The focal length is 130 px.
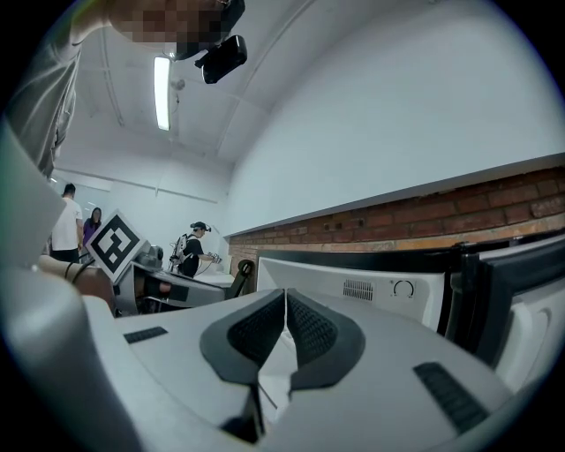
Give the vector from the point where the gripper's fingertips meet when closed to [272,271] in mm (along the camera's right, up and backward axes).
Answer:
(-32, -82, -271)

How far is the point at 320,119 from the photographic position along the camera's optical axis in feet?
2.202

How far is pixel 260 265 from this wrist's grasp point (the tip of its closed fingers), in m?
0.276

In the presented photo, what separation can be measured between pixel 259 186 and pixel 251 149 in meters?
1.052

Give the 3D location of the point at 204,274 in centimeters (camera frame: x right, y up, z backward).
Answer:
(-134.5, -80.6, -193.3)

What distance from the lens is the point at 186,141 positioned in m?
2.178

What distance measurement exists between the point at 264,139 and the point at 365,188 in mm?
1495

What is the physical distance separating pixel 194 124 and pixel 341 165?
2781 millimetres

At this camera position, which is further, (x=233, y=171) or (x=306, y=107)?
(x=233, y=171)

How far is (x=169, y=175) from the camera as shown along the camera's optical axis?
2.117 meters

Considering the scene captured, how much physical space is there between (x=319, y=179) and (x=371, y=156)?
265mm

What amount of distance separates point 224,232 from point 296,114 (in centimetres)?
224.0

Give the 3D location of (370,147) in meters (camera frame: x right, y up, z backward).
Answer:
(0.324, 0.297, -0.418)

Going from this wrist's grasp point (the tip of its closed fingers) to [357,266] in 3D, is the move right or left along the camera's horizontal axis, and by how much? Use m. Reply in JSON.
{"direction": "right", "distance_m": 0.091}

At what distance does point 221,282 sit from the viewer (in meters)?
1.672

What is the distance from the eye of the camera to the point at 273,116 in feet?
4.558

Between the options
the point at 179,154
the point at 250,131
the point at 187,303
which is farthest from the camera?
the point at 179,154

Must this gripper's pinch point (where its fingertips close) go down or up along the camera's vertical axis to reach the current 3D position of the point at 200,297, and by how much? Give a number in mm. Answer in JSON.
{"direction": "down", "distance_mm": 40}

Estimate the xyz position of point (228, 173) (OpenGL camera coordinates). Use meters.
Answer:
(-1.342, 1.214, -2.854)

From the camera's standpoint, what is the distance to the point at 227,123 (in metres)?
1.756

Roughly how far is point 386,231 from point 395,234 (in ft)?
0.133

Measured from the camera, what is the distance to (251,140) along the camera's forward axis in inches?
79.14

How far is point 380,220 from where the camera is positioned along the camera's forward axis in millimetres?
480

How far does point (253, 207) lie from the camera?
4.298ft

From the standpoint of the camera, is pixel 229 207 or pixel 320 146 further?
pixel 229 207

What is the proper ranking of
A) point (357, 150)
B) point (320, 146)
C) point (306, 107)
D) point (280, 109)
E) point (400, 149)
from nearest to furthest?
1. point (400, 149)
2. point (357, 150)
3. point (320, 146)
4. point (306, 107)
5. point (280, 109)

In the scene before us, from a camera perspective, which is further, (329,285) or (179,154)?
(179,154)
